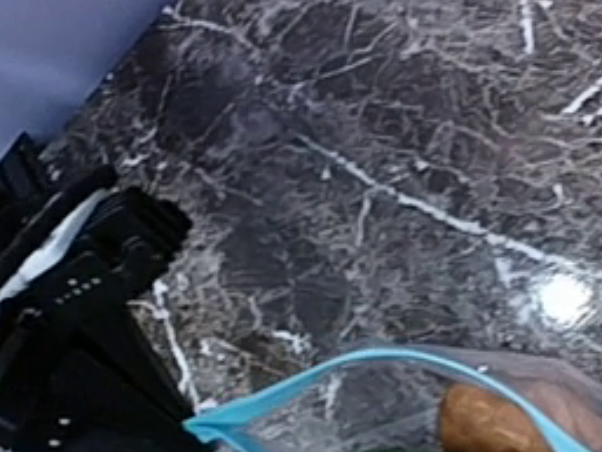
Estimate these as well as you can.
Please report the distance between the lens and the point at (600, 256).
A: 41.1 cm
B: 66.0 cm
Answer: A: 41.1 cm
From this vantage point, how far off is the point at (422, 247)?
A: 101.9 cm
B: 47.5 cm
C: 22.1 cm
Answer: B: 47.5 cm
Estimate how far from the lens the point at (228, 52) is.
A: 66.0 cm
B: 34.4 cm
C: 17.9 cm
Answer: A: 66.0 cm
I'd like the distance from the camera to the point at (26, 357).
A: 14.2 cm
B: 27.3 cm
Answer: B: 27.3 cm
